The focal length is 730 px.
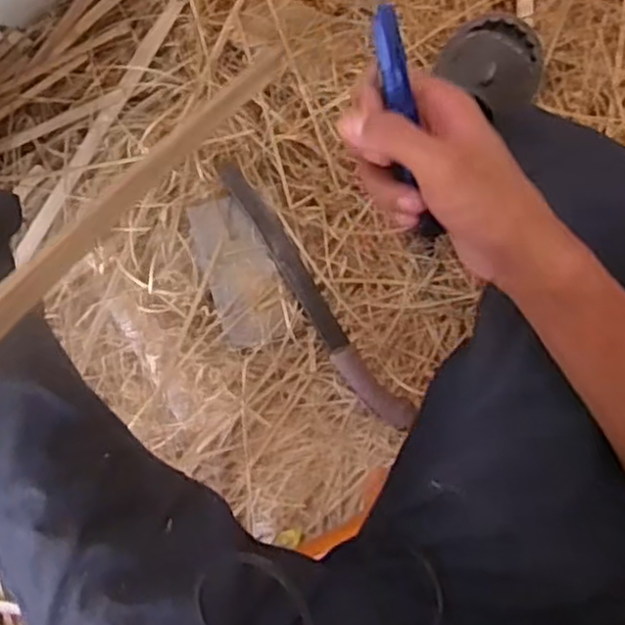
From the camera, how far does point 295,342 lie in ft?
3.107

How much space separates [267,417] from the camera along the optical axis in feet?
3.126

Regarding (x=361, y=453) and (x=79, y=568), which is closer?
(x=79, y=568)

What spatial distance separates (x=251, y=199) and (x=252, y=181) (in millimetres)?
32

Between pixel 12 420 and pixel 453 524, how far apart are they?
33.2 centimetres

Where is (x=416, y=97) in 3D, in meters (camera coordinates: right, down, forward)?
(0.058, -0.120, 0.402)

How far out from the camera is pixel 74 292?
0.961m

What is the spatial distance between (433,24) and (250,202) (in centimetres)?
34.3

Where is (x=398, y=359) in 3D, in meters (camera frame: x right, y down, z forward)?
(0.108, 0.057, 0.978)

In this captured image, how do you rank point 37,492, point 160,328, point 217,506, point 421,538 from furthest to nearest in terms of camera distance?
point 160,328, point 217,506, point 421,538, point 37,492

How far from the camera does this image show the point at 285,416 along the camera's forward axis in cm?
95.7

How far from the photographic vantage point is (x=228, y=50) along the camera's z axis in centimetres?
98.0

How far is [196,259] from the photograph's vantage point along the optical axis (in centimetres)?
95.7

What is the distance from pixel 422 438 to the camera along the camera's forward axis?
0.640 metres

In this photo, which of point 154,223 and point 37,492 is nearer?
point 37,492

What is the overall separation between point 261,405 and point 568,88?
1.890 feet

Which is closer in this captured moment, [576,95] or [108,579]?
[108,579]

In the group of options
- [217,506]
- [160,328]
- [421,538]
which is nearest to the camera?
[421,538]

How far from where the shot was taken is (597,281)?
39.6cm

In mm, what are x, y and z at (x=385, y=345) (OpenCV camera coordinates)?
(92, 40, 970)

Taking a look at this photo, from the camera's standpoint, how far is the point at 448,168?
373 millimetres

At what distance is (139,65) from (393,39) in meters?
0.691

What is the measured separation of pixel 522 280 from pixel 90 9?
0.812 meters
